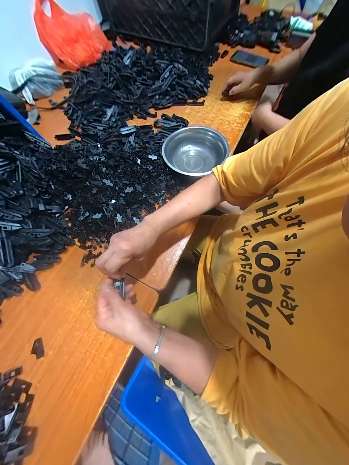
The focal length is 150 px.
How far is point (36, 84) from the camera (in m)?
0.608
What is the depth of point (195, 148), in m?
0.460
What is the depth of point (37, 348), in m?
0.340
